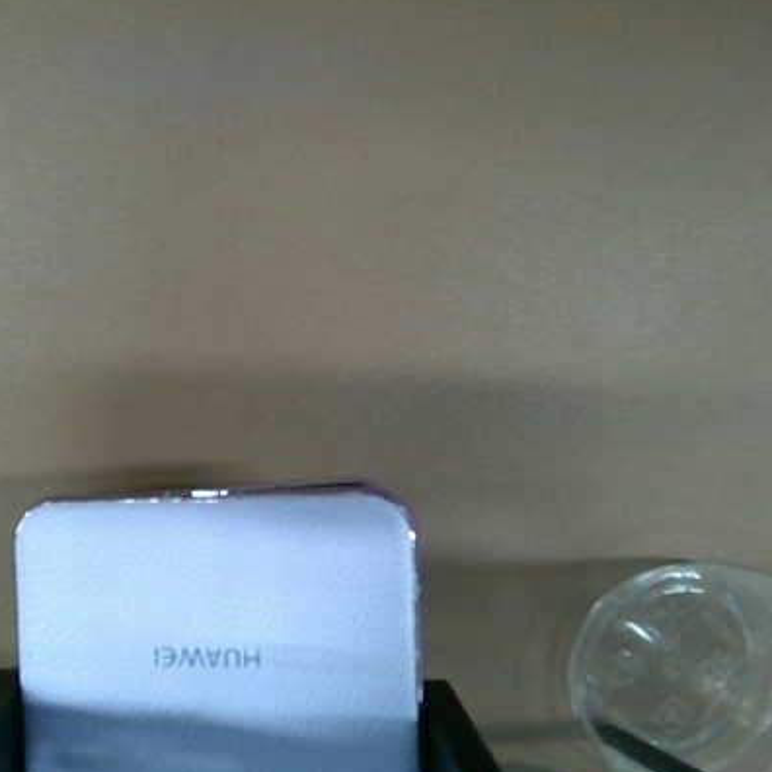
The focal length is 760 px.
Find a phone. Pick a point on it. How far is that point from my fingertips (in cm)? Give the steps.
Where the fingertips would meet: at (230, 702), depth ≈ 16.4 cm
Phone: at (221, 673), depth ≈ 13.4 cm
Forward = object depth − fingertip depth = 13.4 − 16.4 = -3.0 cm
Right of the fingertips ≈ 0.0 cm
Down from the fingertips ≈ -1.6 cm
Straight-line distance = √(forward² + right² + down²) = √((-3.0)² + 0.0² + (-1.6)²) = 3.4 cm
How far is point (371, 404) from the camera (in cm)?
18.5
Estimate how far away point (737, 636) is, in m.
0.210
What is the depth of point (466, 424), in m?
0.189
